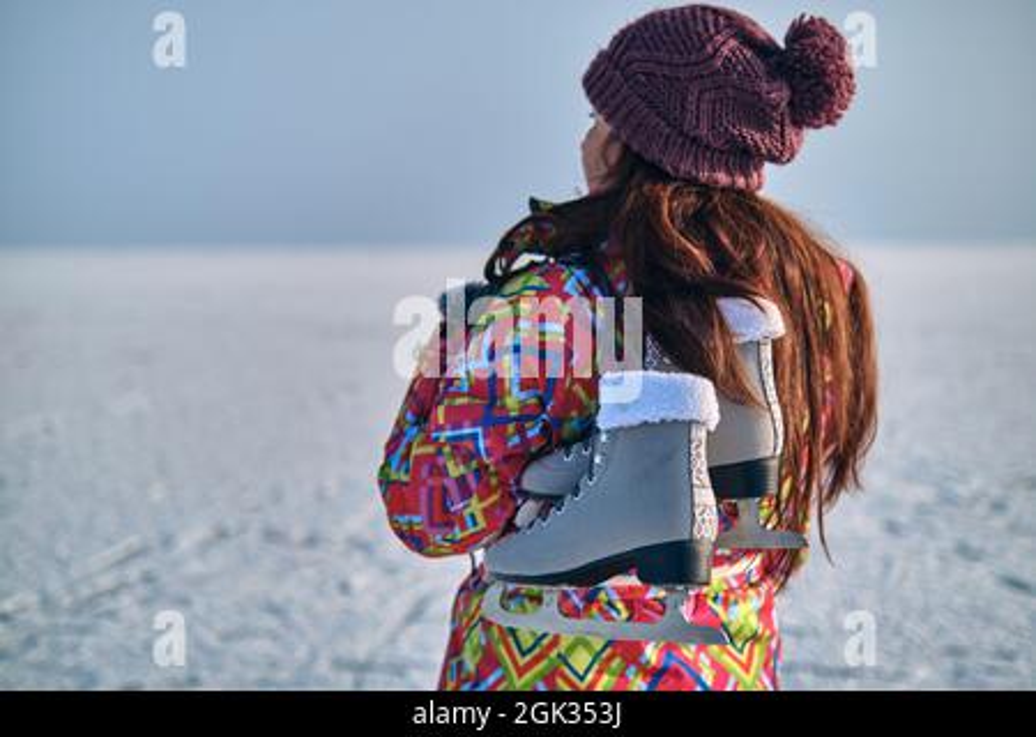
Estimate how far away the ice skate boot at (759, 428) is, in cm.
386.4
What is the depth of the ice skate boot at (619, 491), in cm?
379.6
